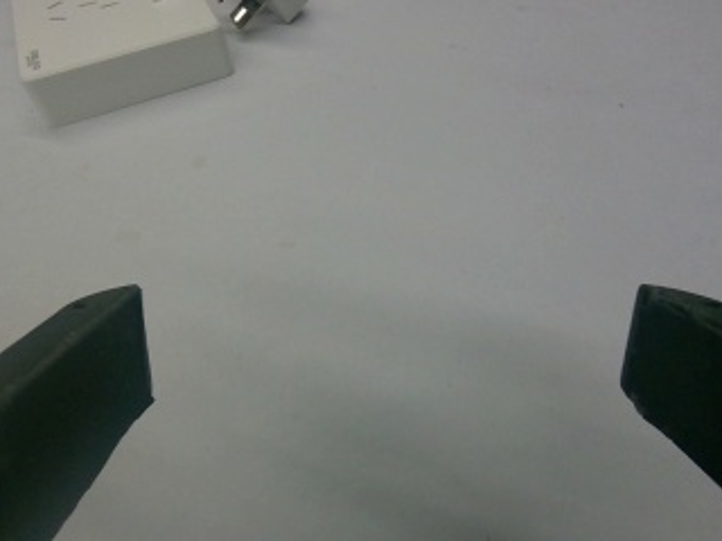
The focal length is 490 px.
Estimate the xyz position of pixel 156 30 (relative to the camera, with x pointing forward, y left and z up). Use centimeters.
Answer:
(21.2, 9.0, 10.7)

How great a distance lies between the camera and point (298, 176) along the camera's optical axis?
19.2 cm

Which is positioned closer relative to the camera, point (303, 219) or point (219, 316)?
point (219, 316)

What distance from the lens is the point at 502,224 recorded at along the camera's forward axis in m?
0.176

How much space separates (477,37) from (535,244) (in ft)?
0.437

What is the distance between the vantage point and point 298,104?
219mm

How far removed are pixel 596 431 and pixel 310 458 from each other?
3.03 inches

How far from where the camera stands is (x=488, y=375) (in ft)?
0.471

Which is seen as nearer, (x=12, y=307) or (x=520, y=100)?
(x=12, y=307)

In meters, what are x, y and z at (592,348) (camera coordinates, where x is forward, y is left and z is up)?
(0.148, -0.068, -0.023)

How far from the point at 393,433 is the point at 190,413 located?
0.058m

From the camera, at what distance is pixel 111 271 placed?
0.548ft

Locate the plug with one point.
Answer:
(289, 5)

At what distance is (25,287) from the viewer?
0.538ft

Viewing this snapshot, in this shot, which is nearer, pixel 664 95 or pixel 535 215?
pixel 535 215

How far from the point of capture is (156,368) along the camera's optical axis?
14.6 centimetres

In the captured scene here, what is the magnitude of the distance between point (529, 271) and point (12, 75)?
0.872ft

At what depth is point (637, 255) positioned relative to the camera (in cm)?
16.8
